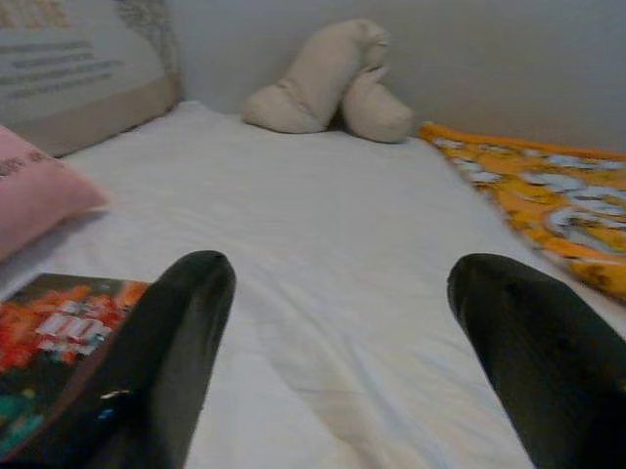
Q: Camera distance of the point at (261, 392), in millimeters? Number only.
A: 311
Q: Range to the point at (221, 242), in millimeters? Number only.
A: 506
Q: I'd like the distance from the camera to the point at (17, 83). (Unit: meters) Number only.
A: 0.613
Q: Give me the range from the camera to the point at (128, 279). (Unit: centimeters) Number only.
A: 41.3
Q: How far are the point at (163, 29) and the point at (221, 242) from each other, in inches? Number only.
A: 34.8
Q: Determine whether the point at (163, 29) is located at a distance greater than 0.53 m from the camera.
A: yes
